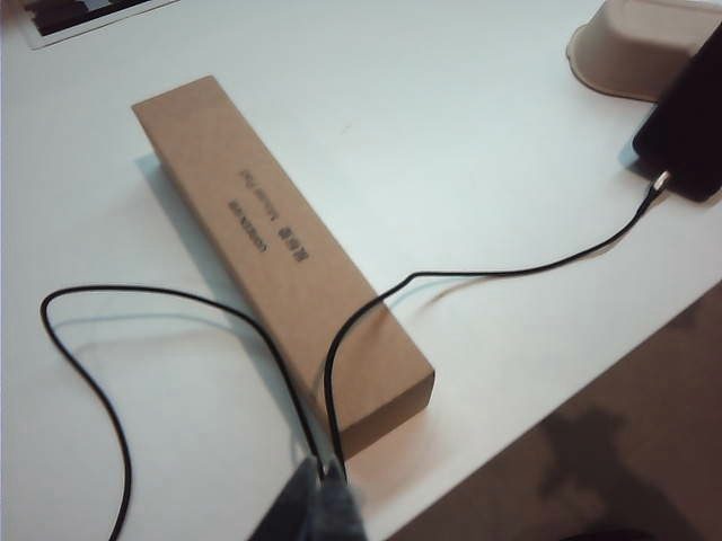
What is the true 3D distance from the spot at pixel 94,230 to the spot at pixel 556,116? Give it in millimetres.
About 419 millimeters.
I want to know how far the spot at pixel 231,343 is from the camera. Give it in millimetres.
About 360 millimeters.
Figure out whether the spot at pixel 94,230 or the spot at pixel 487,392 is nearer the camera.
The spot at pixel 487,392.
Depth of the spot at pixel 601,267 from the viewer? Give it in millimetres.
About 405 millimeters.
